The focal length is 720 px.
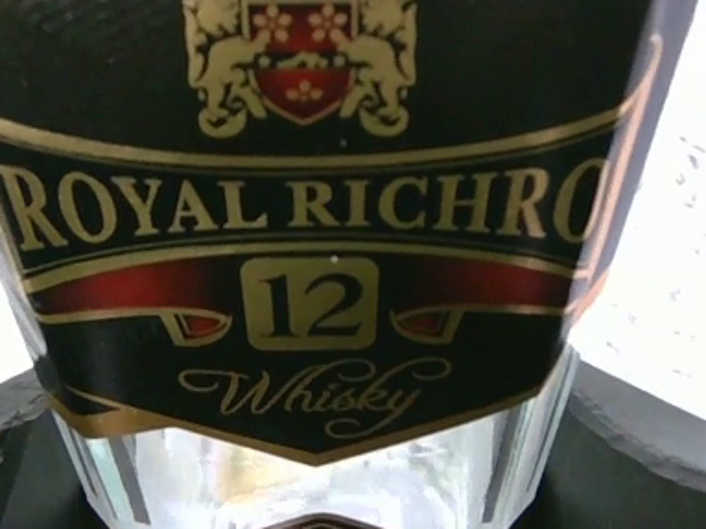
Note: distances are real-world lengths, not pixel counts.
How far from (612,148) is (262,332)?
0.03 meters

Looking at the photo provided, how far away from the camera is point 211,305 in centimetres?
6.4

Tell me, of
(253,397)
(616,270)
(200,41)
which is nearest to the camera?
(200,41)

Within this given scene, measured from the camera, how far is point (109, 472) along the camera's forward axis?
0.265 ft

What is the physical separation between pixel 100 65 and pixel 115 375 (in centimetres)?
3.2

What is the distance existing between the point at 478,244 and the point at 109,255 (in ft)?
0.10

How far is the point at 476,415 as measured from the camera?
76 millimetres

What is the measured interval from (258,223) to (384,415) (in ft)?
0.09

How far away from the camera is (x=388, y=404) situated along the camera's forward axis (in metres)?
0.07

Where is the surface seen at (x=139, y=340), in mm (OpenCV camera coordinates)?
(-20, 7, 67)

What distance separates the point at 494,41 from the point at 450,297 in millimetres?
23

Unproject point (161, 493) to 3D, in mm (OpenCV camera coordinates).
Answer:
(-22, 26, 82)

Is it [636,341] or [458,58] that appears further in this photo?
[636,341]

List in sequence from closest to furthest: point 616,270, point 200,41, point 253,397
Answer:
point 200,41 → point 253,397 → point 616,270

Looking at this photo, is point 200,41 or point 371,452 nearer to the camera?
point 200,41

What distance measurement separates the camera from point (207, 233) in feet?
0.20

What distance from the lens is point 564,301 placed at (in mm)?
68

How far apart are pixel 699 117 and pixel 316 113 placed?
1.526 feet

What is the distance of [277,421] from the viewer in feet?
0.24

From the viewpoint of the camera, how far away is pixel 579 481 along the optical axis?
88 mm

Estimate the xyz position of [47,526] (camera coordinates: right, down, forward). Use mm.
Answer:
(-37, 31, 86)

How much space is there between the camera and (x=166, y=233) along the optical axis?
0.195ft

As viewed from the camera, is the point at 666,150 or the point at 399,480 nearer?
the point at 399,480
